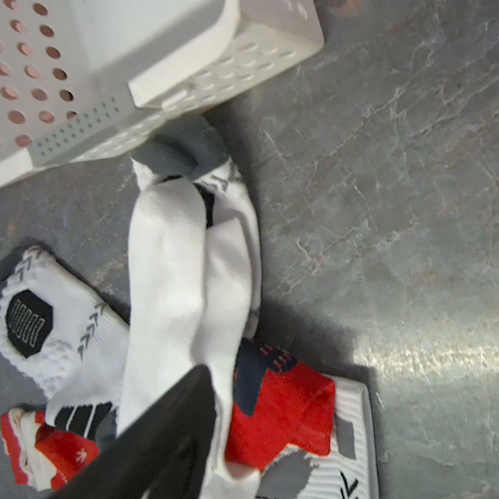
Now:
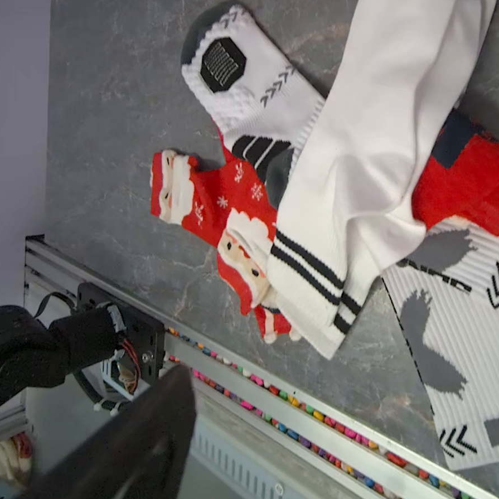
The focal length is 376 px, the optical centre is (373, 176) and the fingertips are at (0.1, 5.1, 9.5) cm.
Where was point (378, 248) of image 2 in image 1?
out of view
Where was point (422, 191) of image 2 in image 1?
[238, 441]
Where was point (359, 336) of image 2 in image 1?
out of view
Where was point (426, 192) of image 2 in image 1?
[242, 441]
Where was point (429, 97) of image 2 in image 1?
[211, 345]
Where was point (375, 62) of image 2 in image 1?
[156, 314]
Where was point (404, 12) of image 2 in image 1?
[163, 261]
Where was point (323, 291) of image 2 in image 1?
out of view
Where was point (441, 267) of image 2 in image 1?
[292, 495]
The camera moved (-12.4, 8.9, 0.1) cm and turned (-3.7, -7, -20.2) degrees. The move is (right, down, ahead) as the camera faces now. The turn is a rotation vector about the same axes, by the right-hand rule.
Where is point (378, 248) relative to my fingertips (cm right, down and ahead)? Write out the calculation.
In image 1: out of view, so can't triangulate
Estimated depth ≈ 24.9 cm
Right of the camera ≈ 0.3 cm
Down from the camera ≈ 4.4 cm
Offset = (right, down, depth) - fingertips = (0.3, 4.4, 24.9) - (0.1, 5.1, 9.5) = (0.2, -0.7, 15.4) cm
Would the fingertips close on that exact spot? no
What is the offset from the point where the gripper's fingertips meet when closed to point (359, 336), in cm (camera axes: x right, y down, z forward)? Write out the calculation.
In image 1: out of view, so can't triangulate
Estimated depth ≈ 30.5 cm
Right of the camera ≈ -1.1 cm
Down from the camera ≈ 12.1 cm
Offset = (right, down, depth) - fingertips = (-1.1, 12.1, 30.5) - (0.1, 5.1, 9.5) = (-1.2, 7.0, 21.0) cm
Would the fingertips close on that exact spot? no
